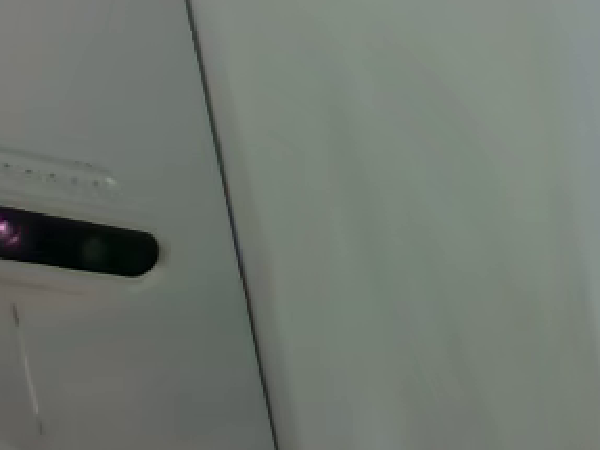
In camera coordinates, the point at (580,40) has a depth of 82 cm.
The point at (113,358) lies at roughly 205 cm from the camera.
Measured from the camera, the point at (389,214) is 144 cm away.
